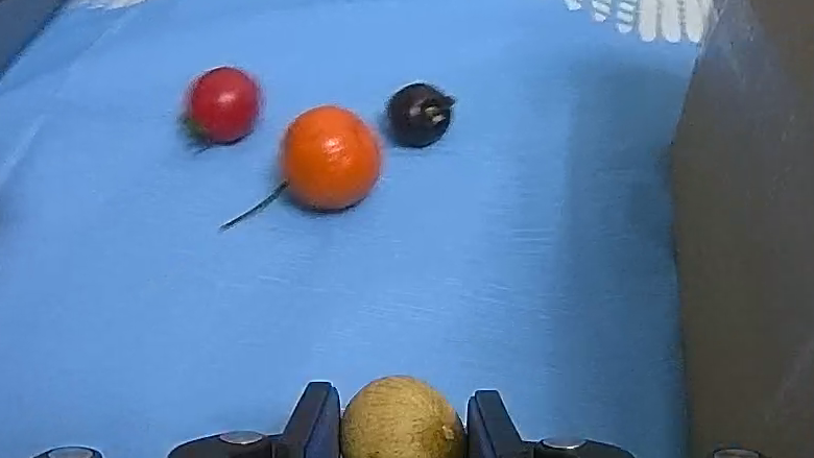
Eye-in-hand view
Prompt: If the image were mirrored left-to-right, which side would the dark round fruit at column 421, row 116 be on relative to the red tomato-like fruit at column 225, row 105, left or right?
Response: left

Prompt: Dragging both straight at the camera, does the dark round fruit at column 421, row 116 reach it after the pale tan round fruit at column 403, row 437?
Response: yes

Prompt: If the dark round fruit at column 421, row 116 were shoved sideways into the red tomato-like fruit at column 225, row 105, which side of the dark round fruit at column 421, row 116 would take the hit, left or right, as the camera sees it?
Response: left

Prompt: If someone said the pale tan round fruit at column 403, row 437 is nearer the camera than the small orange fruit at column 332, row 158, would they be right or wrong?
Response: right

